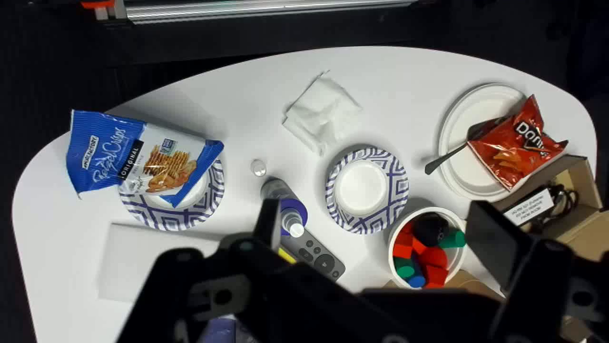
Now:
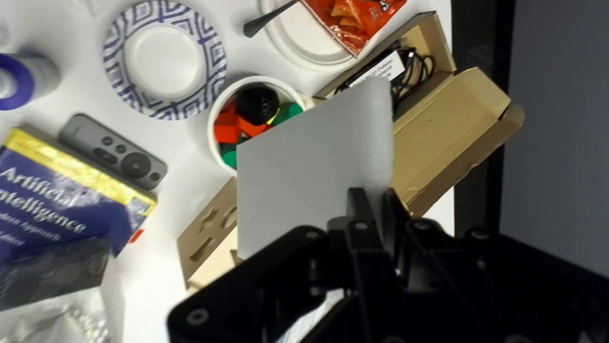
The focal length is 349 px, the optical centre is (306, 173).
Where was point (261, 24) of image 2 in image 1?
[437, 164]
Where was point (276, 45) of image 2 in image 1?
[444, 179]
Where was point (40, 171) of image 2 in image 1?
hidden
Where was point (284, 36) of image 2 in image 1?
[451, 171]
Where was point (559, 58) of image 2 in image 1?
out of view
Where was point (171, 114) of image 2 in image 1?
[362, 229]
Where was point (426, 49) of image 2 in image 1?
[571, 185]
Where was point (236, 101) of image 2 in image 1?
[412, 225]
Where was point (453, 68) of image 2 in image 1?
[599, 206]
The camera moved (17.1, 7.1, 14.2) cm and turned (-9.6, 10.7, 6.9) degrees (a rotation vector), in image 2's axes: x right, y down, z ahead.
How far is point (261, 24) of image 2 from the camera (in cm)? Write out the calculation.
In image 1: (437, 164)
Lens distortion: small
Without the rotation = (437, 164) rotated by (9.6, -10.7, -6.9) degrees = (363, 95)
Disparity in x = 363 - 261 = 102 px
Pixels from centre = 363 - 306 = 57 px
Depth = (focal length * move right - pixels from centre * move ahead) / disparity = (349 * 17.1 - 57 * 14.2) / 102 = (5967.9 - 809.4) / 102 = 5158.5 / 102 = 50.6 cm
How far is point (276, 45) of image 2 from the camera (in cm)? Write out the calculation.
In image 1: (444, 179)
Lens distortion: small
Without the rotation = (444, 179) rotated by (9.6, -10.7, -6.9) degrees = (371, 109)
Disparity in x = 371 - 276 = 95 px
Pixels from centre = 371 - 306 = 65 px
Depth = (focal length * move right - pixels from centre * move ahead) / disparity = (349 * 17.1 - 65 * 14.2) / 95 = (5967.9 - 923) / 95 = 5044.9 / 95 = 53.1 cm
